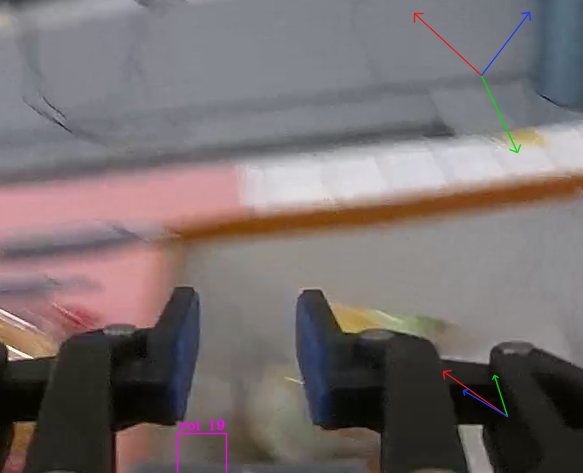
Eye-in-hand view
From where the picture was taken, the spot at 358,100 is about 1.51 meters away.
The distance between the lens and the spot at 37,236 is 0.48 meters.
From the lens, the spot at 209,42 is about 1.39 meters away.
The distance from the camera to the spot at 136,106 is 1.47 meters.
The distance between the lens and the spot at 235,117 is 1.50 meters.
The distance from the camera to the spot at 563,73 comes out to 1.34 meters.
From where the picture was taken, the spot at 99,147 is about 1.45 meters away.
